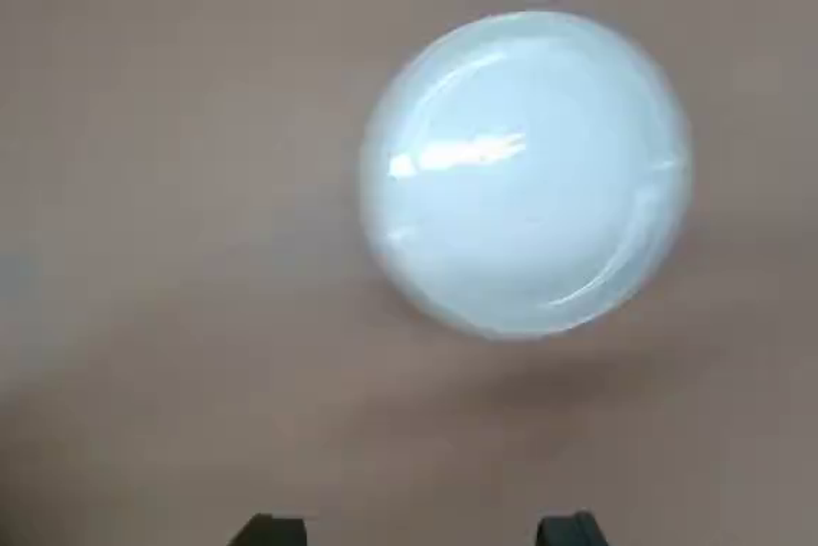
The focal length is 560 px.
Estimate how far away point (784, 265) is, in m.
0.354
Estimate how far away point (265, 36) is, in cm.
33.1
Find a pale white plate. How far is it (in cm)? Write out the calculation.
Position in the image: (524, 157)
Edges: (360, 174), (689, 174)
Apparent size = 689 - 360 = 329 px
Physical size ≈ 20.2 cm
Distance = focal length · physical size / apparent size = 560 · 20.2 / 329 = 34.4 cm
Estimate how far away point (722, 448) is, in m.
0.386
